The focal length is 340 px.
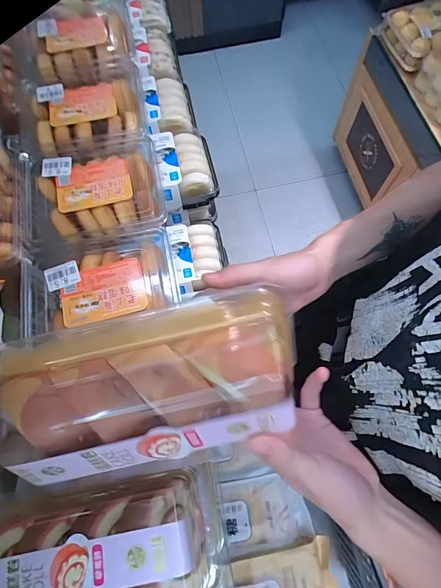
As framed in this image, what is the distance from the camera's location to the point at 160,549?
0.26 meters

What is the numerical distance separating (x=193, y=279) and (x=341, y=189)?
3.736ft

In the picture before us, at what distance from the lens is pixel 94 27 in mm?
559

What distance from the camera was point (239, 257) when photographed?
1564mm

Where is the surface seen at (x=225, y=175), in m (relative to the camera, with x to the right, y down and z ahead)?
(0.021, -0.511, 1.481)

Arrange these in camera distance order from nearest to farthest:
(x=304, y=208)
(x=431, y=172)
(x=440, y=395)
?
(x=440, y=395) → (x=431, y=172) → (x=304, y=208)

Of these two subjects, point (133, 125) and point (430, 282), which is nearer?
point (430, 282)

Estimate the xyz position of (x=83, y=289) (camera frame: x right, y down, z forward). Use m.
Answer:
(-0.164, -0.006, 0.411)

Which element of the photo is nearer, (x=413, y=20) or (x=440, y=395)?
(x=440, y=395)

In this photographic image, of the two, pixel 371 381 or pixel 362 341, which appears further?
pixel 362 341

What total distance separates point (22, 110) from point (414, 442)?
636mm

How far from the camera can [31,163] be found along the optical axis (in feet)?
1.57

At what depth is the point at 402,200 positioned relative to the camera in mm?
345

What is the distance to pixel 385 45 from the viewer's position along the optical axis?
1069 mm

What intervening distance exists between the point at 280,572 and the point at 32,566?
0.40 m

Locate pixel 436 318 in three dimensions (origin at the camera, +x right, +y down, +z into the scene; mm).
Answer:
(142, 16, 227)

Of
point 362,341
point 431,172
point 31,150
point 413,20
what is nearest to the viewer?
point 362,341

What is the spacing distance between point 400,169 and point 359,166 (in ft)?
0.89

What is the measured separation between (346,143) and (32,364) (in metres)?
1.51

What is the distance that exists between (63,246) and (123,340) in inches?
10.44

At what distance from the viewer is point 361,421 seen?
32.0 centimetres

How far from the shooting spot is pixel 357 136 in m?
1.31

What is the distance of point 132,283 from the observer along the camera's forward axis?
41.2 centimetres
